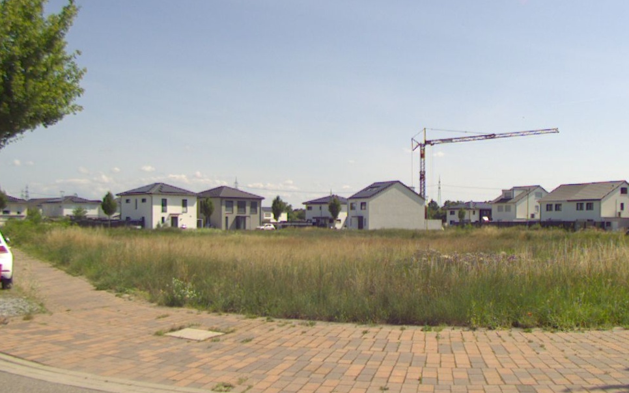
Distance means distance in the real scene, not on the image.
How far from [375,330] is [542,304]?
267 centimetres

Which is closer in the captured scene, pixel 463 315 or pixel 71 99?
pixel 463 315

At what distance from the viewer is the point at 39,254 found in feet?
86.6

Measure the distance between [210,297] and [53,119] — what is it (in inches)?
178

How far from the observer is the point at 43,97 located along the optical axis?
1159 centimetres

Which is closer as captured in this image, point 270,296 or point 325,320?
point 325,320

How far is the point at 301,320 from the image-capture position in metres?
9.56

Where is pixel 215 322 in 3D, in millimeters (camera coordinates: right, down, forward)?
(-1474, 1808, 9583)

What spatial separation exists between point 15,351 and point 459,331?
5670 millimetres

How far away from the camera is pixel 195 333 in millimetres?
8926

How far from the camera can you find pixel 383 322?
9.34 meters

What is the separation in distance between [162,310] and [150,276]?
11.2ft

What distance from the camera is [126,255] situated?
16.7 m

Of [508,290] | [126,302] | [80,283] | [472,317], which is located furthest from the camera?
[80,283]

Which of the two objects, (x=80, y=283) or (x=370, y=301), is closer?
(x=370, y=301)

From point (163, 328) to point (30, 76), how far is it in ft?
19.6

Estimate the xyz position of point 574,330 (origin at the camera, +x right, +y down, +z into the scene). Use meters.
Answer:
(3.56, 1.76, 8.66)

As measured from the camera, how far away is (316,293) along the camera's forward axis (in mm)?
10614

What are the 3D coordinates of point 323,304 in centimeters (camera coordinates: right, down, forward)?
(15, 162, 987)

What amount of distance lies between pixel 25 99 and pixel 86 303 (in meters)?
3.62

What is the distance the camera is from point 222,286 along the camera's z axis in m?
11.5

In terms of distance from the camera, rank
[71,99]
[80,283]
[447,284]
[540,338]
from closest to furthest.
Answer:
[540,338] < [447,284] < [71,99] < [80,283]

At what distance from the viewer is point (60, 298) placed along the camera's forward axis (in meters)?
12.6
